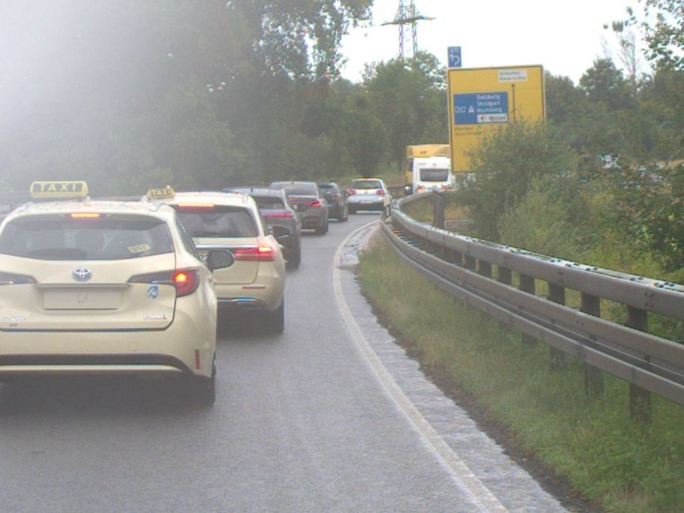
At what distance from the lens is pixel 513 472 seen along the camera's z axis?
14099 mm

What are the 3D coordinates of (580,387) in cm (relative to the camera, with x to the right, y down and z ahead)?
(173, 94, 1881)

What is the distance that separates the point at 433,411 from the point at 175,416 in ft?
6.09

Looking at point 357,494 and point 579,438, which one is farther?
point 579,438

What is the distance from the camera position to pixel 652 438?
14532 mm

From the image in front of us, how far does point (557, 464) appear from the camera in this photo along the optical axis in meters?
14.1

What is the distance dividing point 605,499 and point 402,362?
1012cm

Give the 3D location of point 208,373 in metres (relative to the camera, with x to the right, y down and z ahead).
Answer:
(-0.89, 0.77, 17.11)

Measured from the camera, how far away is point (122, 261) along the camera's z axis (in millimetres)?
16902

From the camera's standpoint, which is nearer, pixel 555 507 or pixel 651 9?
pixel 555 507

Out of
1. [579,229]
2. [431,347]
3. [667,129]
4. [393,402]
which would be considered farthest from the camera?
[579,229]

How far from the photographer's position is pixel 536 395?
17.9 m

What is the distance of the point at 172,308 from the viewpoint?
17.0 m

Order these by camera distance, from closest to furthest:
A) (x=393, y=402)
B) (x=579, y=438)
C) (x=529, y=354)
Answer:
(x=579, y=438)
(x=393, y=402)
(x=529, y=354)

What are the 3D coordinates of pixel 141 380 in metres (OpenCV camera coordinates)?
(-1.33, 0.83, 17.15)

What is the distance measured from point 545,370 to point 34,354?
4370mm

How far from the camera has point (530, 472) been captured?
14.1 m

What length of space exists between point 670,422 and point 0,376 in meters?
5.06

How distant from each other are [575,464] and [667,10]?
12.3m

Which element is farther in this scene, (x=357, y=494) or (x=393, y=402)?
(x=393, y=402)

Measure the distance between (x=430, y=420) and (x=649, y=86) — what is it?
946cm

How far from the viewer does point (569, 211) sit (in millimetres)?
47292

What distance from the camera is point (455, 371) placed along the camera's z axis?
21.2 metres
